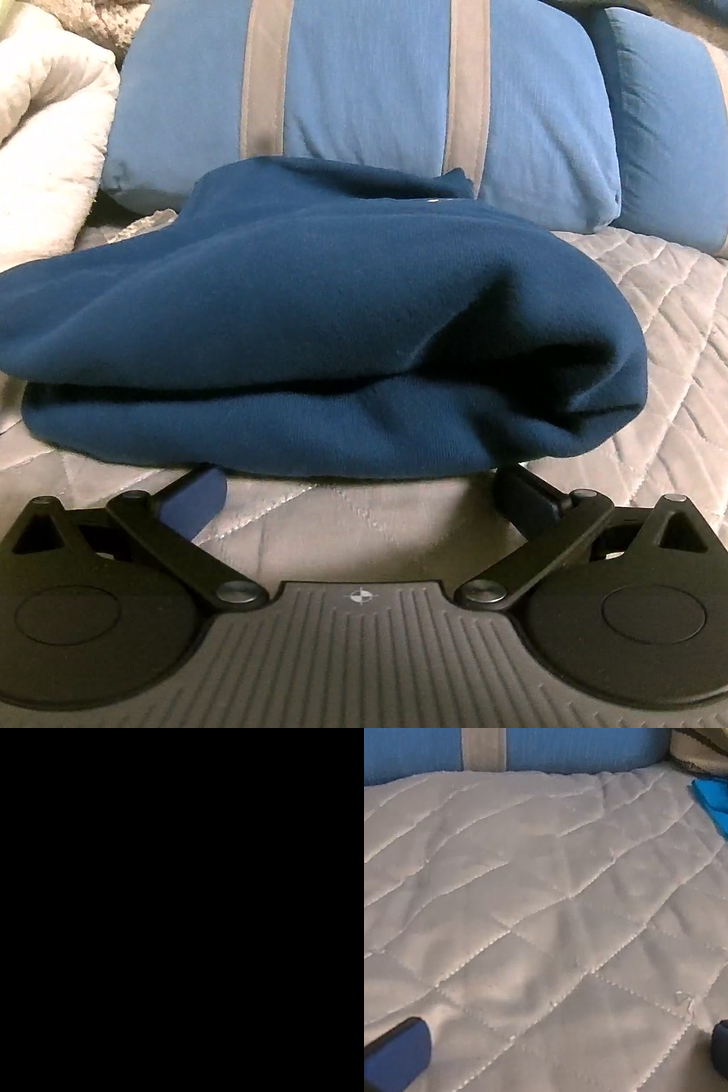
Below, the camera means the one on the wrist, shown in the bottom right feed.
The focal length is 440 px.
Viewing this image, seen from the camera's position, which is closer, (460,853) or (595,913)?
(595,913)

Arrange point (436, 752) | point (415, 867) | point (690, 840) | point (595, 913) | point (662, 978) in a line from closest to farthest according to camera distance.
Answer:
point (662, 978), point (595, 913), point (415, 867), point (690, 840), point (436, 752)

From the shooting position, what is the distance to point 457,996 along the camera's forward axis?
0.530 ft

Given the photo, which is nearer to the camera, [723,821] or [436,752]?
[723,821]

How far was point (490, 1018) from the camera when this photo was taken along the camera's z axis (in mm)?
153

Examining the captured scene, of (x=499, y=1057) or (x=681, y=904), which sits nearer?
(x=499, y=1057)

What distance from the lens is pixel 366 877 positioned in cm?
24.8

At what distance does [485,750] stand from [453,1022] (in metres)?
0.295

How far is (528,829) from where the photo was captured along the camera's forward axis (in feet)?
0.908

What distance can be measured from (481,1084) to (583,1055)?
0.115ft

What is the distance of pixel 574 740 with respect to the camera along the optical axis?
1.254 feet

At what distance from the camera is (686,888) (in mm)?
229

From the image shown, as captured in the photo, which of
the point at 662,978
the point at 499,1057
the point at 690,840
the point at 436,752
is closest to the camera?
the point at 499,1057

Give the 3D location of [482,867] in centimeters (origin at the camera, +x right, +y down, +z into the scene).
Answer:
(-3.5, -2.4, 24.1)

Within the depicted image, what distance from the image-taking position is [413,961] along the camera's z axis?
0.585ft

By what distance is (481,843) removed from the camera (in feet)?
0.854

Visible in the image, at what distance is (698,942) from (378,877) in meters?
0.181

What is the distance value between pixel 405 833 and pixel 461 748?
0.135 m

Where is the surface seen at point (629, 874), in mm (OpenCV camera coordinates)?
(46, -20, 240)

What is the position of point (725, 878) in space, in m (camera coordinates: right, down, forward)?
(0.104, -0.019, 0.240)

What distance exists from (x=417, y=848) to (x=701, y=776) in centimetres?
26.0

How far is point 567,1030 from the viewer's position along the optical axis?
0.149 metres
